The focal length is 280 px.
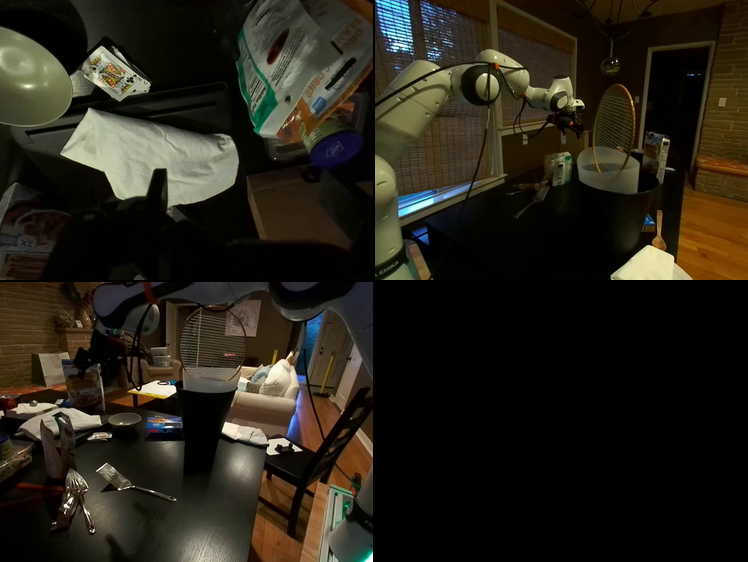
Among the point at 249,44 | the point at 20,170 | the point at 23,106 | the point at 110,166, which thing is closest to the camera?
the point at 249,44

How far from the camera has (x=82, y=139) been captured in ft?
1.684

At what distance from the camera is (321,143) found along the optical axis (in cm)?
45.8

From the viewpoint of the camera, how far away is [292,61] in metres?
0.292

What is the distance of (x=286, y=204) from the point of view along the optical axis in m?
0.651

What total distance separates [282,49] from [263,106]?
0.222 ft

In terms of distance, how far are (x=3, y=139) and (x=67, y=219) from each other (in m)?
0.254

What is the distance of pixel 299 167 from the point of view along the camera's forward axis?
27.91 inches

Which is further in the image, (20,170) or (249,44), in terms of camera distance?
(20,170)

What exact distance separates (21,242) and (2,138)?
22.0 cm

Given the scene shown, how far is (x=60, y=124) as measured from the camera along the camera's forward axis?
500 millimetres

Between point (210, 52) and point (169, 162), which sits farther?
point (169, 162)

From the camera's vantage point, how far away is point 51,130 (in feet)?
1.684

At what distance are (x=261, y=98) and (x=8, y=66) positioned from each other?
0.363 m

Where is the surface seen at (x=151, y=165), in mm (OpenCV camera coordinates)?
(-65, 48, 532)

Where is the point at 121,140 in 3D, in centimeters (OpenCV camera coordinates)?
(-11.2, 0.1, 49.7)

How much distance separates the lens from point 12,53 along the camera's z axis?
0.406 meters

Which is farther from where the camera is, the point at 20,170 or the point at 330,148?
the point at 20,170

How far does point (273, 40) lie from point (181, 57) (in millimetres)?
169

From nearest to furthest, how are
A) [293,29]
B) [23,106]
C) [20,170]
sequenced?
1. [293,29]
2. [23,106]
3. [20,170]

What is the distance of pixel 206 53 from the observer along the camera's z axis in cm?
45.4

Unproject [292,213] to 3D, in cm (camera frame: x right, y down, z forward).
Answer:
(23.7, 16.5, 63.5)

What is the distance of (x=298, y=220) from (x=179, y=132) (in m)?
0.337
